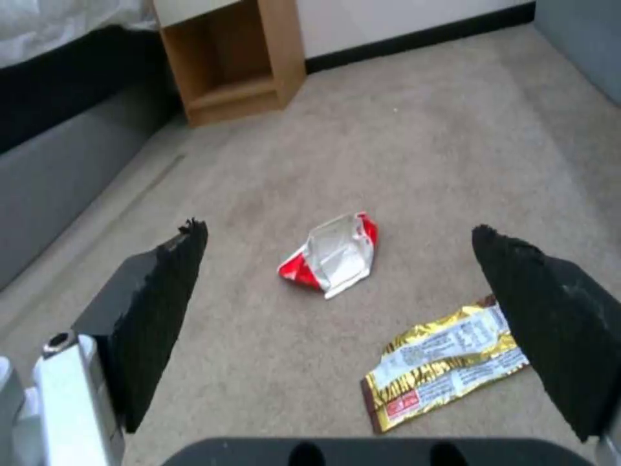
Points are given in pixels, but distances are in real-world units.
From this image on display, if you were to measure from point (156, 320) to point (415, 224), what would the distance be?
46.4 centimetres

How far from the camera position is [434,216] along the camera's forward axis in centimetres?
50.5

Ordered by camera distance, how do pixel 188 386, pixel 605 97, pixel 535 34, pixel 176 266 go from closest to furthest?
pixel 176 266
pixel 188 386
pixel 605 97
pixel 535 34

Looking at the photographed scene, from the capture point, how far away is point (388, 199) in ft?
1.872

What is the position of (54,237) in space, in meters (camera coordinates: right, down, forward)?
(-0.666, 0.007, 0.811)

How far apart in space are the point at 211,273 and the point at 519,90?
2.494ft

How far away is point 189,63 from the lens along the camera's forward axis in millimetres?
1205

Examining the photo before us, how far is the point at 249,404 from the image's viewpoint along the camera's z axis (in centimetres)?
36.2

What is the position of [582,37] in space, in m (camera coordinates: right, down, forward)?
(0.606, -0.328, 0.695)

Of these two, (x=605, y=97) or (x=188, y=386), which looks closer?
(x=188, y=386)

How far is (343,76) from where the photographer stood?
1.181 metres

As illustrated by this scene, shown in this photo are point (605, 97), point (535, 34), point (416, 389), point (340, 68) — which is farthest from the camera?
point (340, 68)

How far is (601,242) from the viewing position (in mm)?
392

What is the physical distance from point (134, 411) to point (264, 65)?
138.6cm

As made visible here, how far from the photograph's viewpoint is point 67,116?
87.7cm

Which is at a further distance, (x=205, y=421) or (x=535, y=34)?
(x=535, y=34)

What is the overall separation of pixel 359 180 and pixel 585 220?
358 mm

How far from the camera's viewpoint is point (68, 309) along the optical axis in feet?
1.925

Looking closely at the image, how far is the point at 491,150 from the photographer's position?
594 millimetres

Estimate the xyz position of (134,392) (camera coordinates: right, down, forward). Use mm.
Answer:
(-45, 30, 79)

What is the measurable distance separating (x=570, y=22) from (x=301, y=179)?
712 millimetres

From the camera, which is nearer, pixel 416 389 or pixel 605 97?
pixel 416 389

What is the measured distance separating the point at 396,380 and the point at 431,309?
9.6 cm
